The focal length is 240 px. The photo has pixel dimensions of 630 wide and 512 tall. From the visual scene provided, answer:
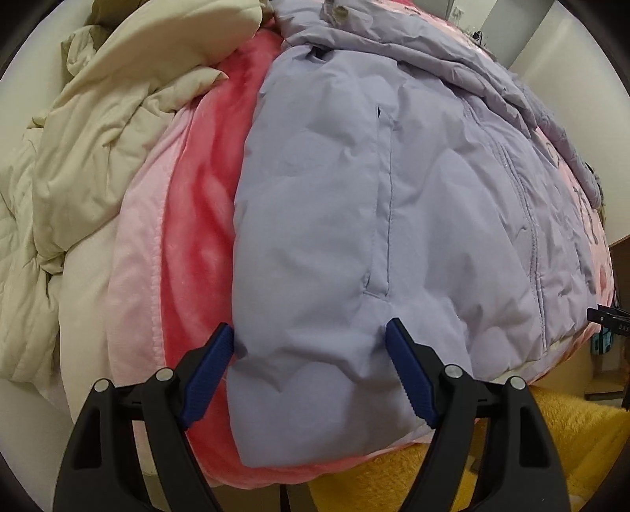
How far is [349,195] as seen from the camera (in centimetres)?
12.0

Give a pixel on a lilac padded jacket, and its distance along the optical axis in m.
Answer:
[393,204], 0.136 m

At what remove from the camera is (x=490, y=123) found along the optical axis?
0.191m

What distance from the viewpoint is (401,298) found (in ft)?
0.427

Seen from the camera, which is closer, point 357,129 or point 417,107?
point 357,129

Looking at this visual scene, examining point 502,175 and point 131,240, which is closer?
point 131,240

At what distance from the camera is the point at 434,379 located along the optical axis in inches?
2.73

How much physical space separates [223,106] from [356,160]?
138 mm

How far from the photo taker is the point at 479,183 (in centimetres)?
14.4

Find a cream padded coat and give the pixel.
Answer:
(98, 158)

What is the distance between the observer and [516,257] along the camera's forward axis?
5.54 inches

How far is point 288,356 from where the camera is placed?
102 millimetres

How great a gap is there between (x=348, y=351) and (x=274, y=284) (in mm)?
45

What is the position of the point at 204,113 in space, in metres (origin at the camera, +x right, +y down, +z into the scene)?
(-0.093, -0.132, 0.165)

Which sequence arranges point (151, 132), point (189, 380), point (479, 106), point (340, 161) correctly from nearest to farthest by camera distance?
1. point (189, 380)
2. point (340, 161)
3. point (151, 132)
4. point (479, 106)

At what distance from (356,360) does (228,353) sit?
0.192 feet

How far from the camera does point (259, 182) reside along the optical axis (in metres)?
0.130

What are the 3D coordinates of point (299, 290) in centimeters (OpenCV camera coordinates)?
(-0.6, 1.1, 10.7)

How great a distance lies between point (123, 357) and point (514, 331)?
27.1 cm
